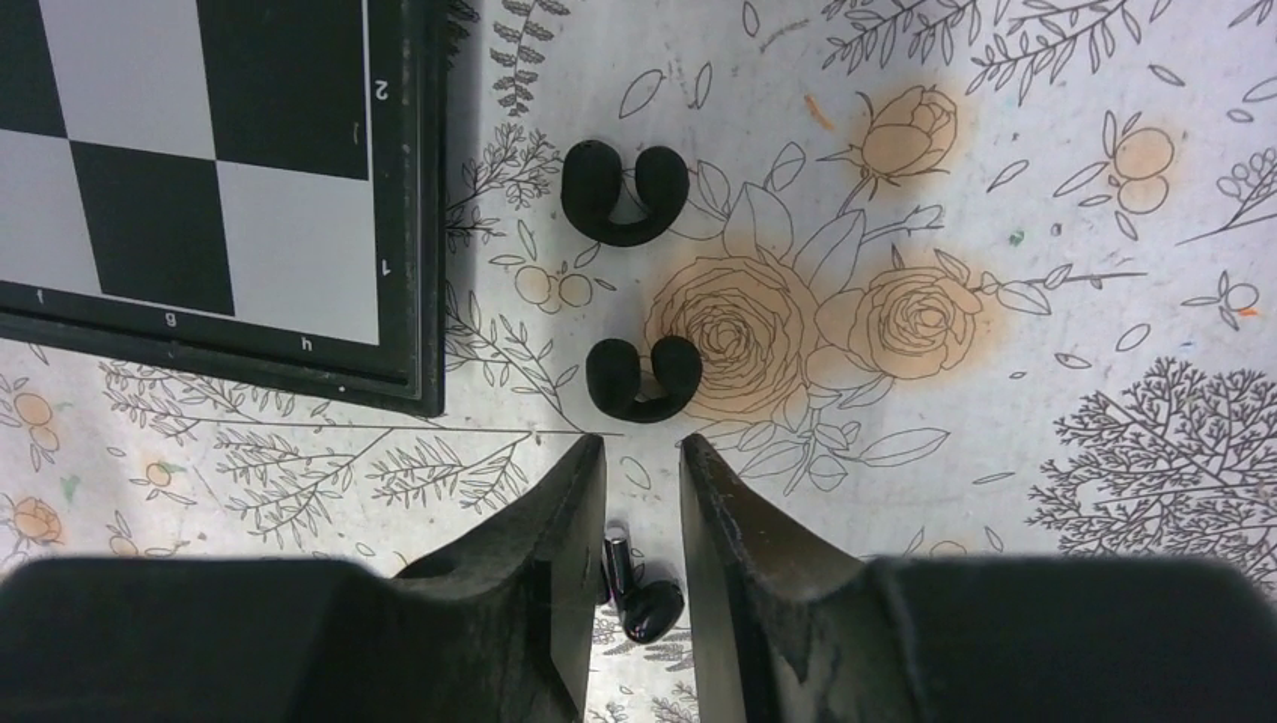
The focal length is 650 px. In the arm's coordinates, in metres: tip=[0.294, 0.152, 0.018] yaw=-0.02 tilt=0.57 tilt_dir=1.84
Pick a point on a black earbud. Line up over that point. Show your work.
Black earbud: at (592, 164)
Spot straight below the gripper: (649, 429)
Gap right in the picture: about -0.010 m
Gap up in the picture: about 0.062 m
Picture right, in the arm's axes = (cos(yaw), sin(yaw)) = (cos(-0.02), sin(-0.02)) = (1.000, -0.020)
Picture up, in the arm's axes = (-sin(yaw), cos(yaw)) = (0.020, 1.000)
Move = gap right * picture right + gap up * picture up = -0.010 * (1.000, -0.020) + 0.062 * (0.020, 1.000) = (-0.009, 0.062) m
Target = tip + move = (0.294, 0.152) + (-0.009, 0.062) = (0.285, 0.214) m
Distance to move = sqrt((-0.009)^2 + 0.062^2) = 0.063 m
Already lined up (within 0.02 m)? 0.063 >= 0.02, so no
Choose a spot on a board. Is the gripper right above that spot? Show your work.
Board: at (223, 124)
Spot straight below the gripper: (649, 429)
Gap right in the picture: about -0.085 m
Gap up in the picture: about 0.071 m
Picture right, in the arm's axes = (cos(yaw), sin(yaw)) = (cos(-0.02), sin(-0.02)) = (1.000, -0.020)
Picture up, in the arm's axes = (-sin(yaw), cos(yaw)) = (0.020, 1.000)
Move = gap right * picture right + gap up * picture up = -0.085 * (1.000, -0.020) + 0.071 * (0.020, 1.000) = (-0.084, 0.073) m
Target = tip + move = (0.294, 0.152) + (-0.084, 0.073) = (0.210, 0.225) m
Distance to move = sqrt((-0.084)^2 + 0.073^2) = 0.111 m
Lined up (within 0.02 m)? 0.111 >= 0.02, so no
